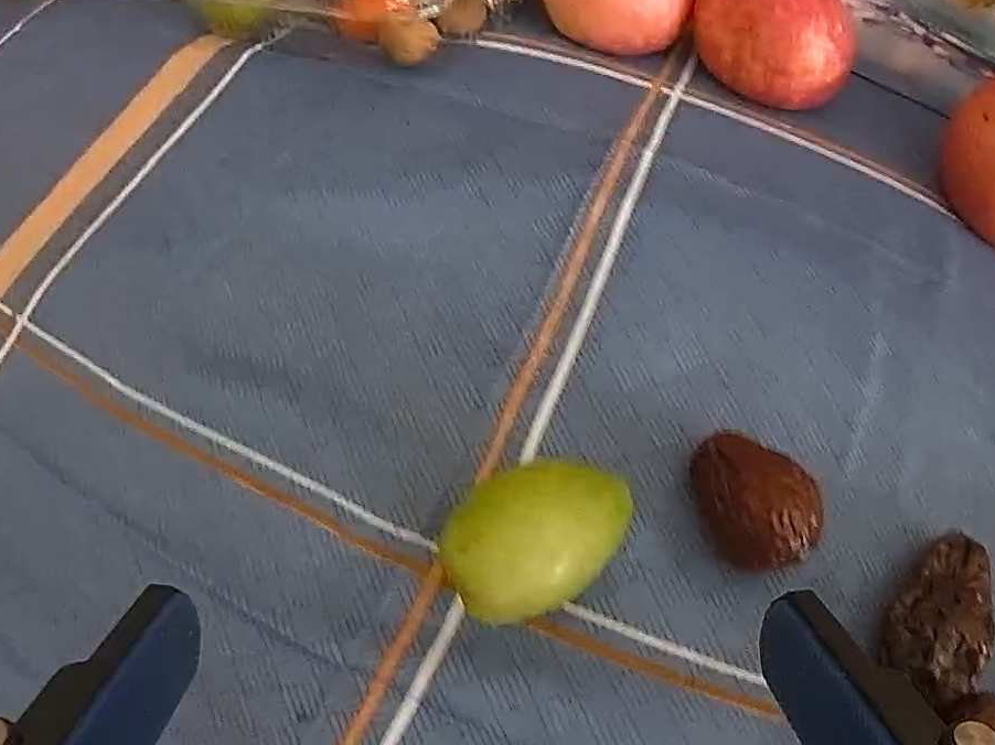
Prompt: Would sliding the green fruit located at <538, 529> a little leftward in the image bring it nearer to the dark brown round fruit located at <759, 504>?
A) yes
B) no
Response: B

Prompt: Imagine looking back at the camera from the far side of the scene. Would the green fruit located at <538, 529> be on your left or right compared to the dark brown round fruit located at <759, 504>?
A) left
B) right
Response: B

